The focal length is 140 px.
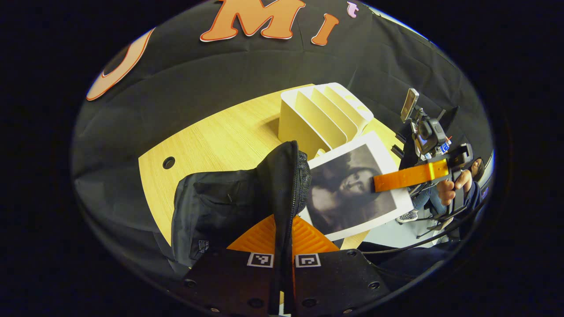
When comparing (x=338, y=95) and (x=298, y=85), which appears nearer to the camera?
(x=338, y=95)

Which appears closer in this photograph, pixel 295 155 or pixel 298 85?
pixel 295 155

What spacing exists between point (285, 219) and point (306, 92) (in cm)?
46.4

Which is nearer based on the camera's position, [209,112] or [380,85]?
[209,112]

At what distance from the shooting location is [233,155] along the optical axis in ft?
1.492

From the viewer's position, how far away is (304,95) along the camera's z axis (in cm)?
39.2

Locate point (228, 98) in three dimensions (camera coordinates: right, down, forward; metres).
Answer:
(-0.229, -0.321, 0.542)

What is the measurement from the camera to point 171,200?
1.094ft

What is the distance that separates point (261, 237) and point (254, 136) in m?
0.458

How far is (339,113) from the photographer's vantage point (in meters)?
0.419

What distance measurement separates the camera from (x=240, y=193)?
1.061ft

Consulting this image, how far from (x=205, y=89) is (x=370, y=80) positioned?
102.7 centimetres

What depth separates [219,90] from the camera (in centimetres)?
46.8

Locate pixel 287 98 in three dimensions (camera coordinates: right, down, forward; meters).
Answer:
(0.024, -0.224, 0.401)

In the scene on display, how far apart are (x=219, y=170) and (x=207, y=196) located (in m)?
0.123

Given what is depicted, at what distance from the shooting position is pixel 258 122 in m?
0.554

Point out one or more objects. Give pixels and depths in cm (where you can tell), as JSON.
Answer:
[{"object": "schoolbag", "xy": [220, 207], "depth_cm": 30.5}, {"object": "worktop", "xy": [220, 140], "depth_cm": 48.6}, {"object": "empty bookshelf", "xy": [324, 112], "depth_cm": 37.7}, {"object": "book", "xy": [352, 189]}]

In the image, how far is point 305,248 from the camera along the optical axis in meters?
0.079
